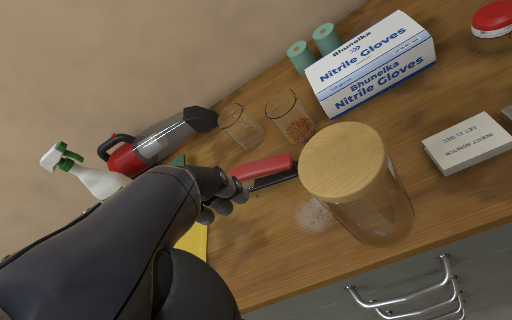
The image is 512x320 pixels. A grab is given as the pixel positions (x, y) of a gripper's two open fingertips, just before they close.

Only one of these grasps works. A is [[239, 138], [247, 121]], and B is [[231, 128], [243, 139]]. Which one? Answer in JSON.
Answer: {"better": "B", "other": "finger_hits_object"}

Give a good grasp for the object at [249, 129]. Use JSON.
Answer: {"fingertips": [[229, 141], [255, 114]]}

